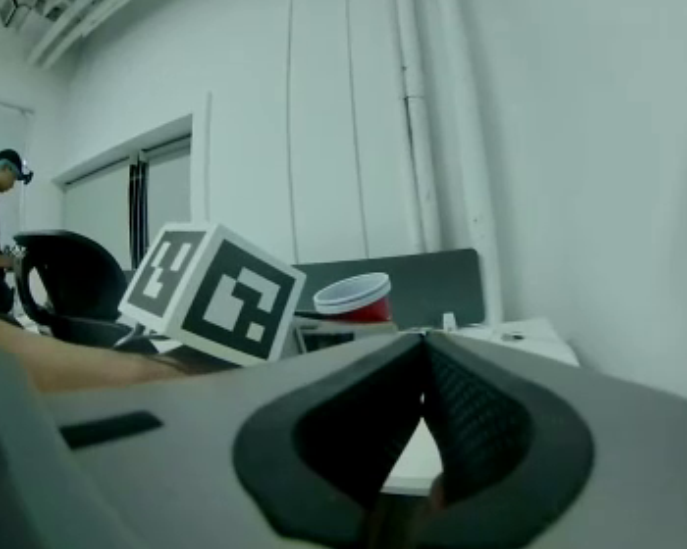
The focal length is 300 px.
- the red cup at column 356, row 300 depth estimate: 0.269 meters
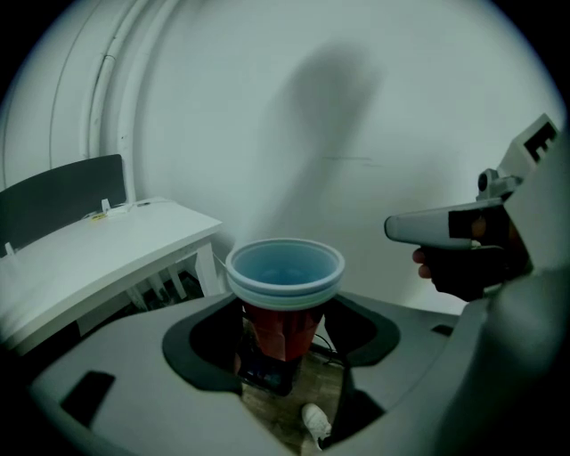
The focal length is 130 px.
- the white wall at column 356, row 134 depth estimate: 0.268 meters
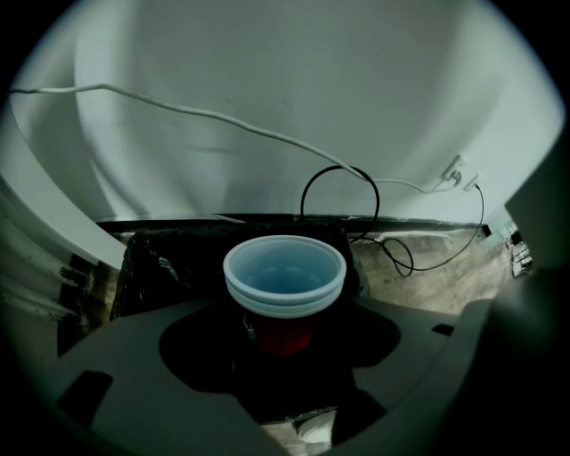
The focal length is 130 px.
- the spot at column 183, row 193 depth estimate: 0.288 meters
